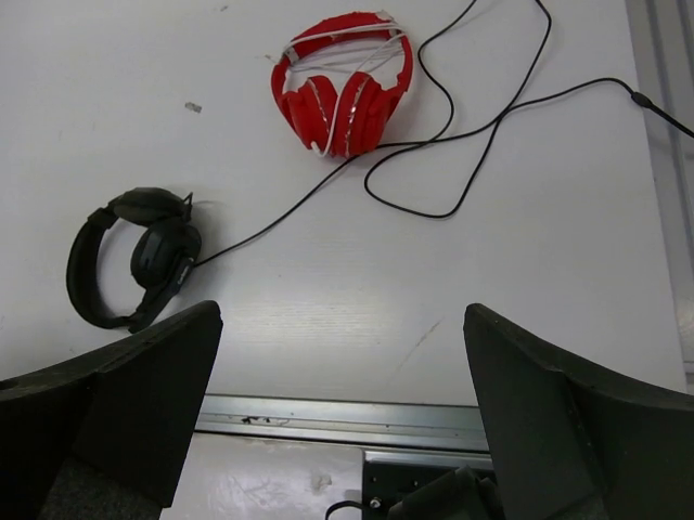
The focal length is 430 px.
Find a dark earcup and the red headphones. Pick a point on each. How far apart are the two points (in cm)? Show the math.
Dark earcup: pixel (143, 206), depth ≈ 49.1 cm
Red headphones: pixel (362, 113), depth ≈ 44.4 cm
Offset in the image plane ≈ 26.9 cm
Depth offset = 49.1 - 44.4 = 4.7 cm
Distance = √(offset in the image plane² + depth offset²) = √(26.9² + 4.7²) = 27.3 cm
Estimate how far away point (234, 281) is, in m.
0.52
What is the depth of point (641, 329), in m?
0.39
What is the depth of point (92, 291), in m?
0.55
